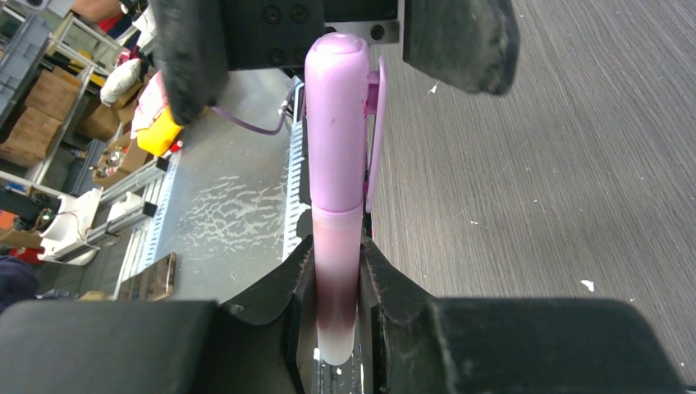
1. What does the pink-purple pen @ [336, 246] measure across?
1.5 cm wide.
2. distance from camera to the pink-purple pen @ [336, 246]?
About 10.6 cm from the camera.
3. dist the pink-purple pen @ [336, 246] to the pink-purple cap @ [335, 123]?
Around 4.0 cm.
4. How far from the camera would you say the pink-purple cap @ [335, 123] is?
The depth is 8.1 cm.
